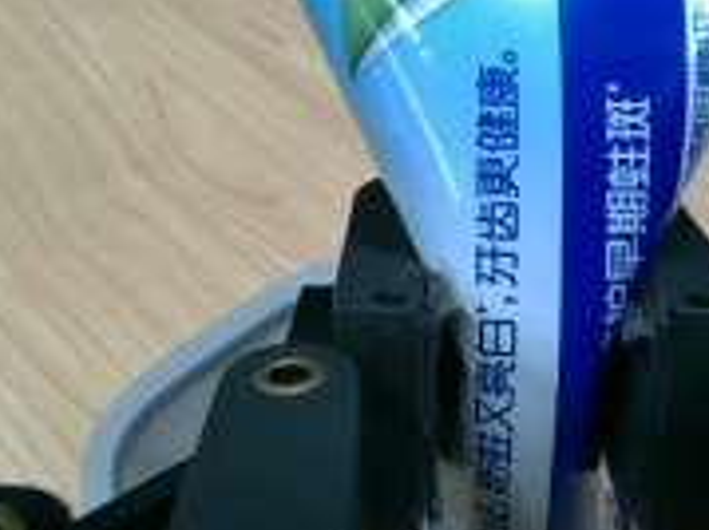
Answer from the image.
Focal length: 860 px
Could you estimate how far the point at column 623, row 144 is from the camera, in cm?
7.1 centimetres, roughly.

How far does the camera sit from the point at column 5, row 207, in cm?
Estimated at 35.4 centimetres.

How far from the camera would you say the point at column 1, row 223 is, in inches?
It's 13.8 inches away.

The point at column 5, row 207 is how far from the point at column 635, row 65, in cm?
Around 32.8 centimetres.

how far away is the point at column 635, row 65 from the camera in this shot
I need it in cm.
Looks like 6.7 centimetres.

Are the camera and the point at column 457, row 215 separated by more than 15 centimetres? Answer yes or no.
no

